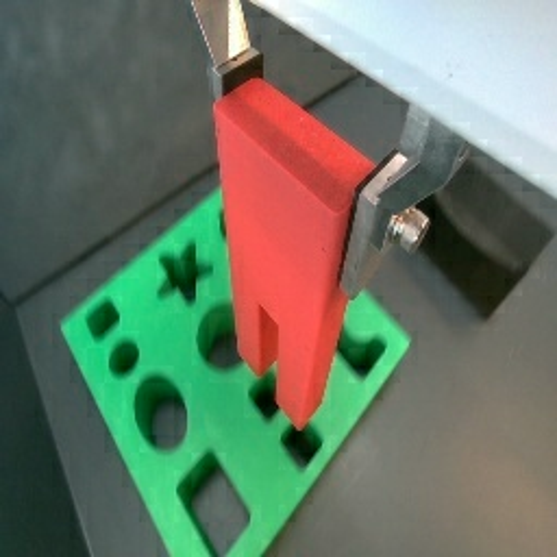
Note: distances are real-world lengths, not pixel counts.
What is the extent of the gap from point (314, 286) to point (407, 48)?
3.08 inches

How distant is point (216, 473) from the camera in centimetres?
30.8

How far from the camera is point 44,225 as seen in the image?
38.0 centimetres

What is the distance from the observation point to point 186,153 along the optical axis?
0.440 m

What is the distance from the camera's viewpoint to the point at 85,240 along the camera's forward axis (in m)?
0.401

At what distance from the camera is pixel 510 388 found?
33.9 centimetres

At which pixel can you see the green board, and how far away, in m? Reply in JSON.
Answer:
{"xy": [135, 305], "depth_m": 0.322}

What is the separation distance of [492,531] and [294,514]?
0.169m

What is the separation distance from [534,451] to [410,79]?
0.359 m

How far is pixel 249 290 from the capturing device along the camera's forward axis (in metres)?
0.185

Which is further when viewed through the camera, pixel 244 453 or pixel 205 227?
pixel 205 227

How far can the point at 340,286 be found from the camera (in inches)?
5.27

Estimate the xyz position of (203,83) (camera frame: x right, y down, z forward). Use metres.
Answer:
(-0.088, -0.191, 0.437)

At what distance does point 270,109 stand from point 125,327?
0.239 metres

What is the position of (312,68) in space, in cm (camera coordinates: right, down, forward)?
(6.0, -23.7, 50.4)

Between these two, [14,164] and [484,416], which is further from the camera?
[14,164]

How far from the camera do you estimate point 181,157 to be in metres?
0.438

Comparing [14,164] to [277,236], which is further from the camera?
[14,164]
